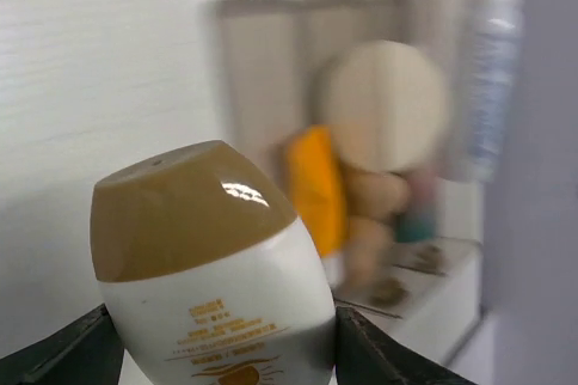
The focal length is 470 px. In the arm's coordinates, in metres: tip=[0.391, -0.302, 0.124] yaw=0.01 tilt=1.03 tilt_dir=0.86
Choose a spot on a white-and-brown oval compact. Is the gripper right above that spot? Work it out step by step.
White-and-brown oval compact: pixel (213, 294)
Going straight down, the gripper lands at: (228, 315)
Offset right in the picture ≈ -0.023 m
Offset up in the picture ≈ 0.015 m
Picture right, in the arm's axes = (cos(yaw), sin(yaw)) = (cos(0.01), sin(0.01)) = (1.000, 0.010)
Picture up, in the arm's axes = (-sin(yaw), cos(yaw)) = (-0.010, 1.000)
Move = offset right × picture right + offset up × picture up = -0.023 × (1.000, 0.010) + 0.015 × (-0.010, 1.000) = (-0.023, 0.015) m
Goal = tip + move = (0.391, -0.302) + (-0.023, 0.015) = (0.368, -0.287) m
Distance to move = √((-0.023)² + 0.015²) = 0.027 m
Lined up (within 0.02 m)? 0.027 ≥ 0.02, so no
